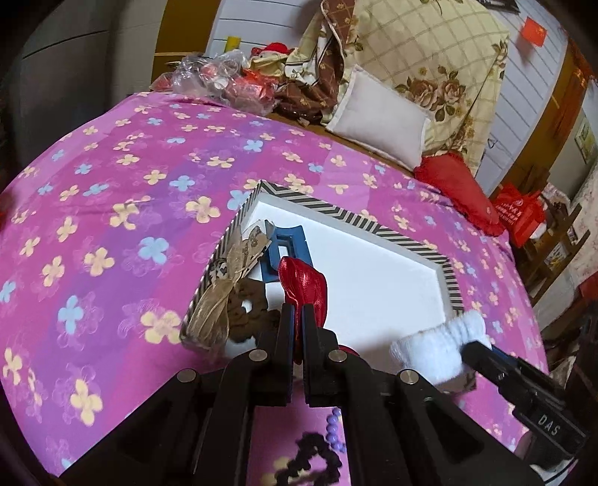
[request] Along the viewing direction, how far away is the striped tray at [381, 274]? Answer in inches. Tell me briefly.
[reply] It's 12 inches away.
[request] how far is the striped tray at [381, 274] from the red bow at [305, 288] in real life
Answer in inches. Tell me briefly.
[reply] Best guess: 8 inches.
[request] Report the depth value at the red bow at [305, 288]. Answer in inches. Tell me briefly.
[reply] Somewhere near 5 inches.
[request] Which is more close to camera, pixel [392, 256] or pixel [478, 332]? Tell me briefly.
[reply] That's pixel [478, 332].
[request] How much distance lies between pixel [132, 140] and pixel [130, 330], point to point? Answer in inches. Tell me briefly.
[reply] The distance is about 15 inches.
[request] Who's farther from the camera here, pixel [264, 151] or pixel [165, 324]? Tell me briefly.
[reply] It's pixel [264, 151].
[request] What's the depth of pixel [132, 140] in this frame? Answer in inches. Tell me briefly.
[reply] I'd estimate 13 inches.
